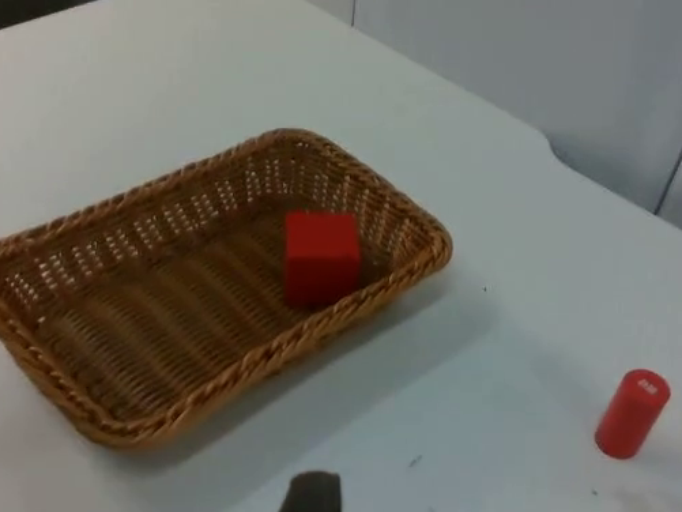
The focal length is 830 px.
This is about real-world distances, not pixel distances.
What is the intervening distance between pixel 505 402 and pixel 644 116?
0.314 meters

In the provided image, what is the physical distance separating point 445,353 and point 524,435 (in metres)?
0.082

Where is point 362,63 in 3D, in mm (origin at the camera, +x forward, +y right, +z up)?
(887, 23, 202)

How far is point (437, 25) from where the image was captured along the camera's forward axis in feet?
2.804

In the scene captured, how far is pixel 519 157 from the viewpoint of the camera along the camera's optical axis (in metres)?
0.783

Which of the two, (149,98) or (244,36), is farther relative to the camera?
(244,36)

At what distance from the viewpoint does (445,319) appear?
617 mm

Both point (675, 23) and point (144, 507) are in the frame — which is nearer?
point (144, 507)

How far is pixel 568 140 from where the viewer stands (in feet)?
2.620

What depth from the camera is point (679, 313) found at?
0.642 meters

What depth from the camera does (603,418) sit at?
0.536 meters

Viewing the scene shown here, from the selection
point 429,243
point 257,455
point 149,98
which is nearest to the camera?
point 257,455

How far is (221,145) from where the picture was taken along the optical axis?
2.488 ft

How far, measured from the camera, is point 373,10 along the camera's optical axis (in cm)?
91.1

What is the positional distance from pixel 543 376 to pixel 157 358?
268 millimetres

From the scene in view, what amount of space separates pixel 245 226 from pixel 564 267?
257 millimetres

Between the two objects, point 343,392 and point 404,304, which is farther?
point 404,304

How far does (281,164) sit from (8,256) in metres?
0.223

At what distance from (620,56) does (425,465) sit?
0.407m

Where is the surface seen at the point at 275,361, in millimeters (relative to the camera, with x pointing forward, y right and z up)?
(501, -40, -64)

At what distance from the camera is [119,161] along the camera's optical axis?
0.727 m

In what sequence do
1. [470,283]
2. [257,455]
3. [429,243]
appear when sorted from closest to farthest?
1. [257,455]
2. [429,243]
3. [470,283]

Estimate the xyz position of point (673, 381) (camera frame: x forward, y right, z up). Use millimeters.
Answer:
(589, 234, -89)
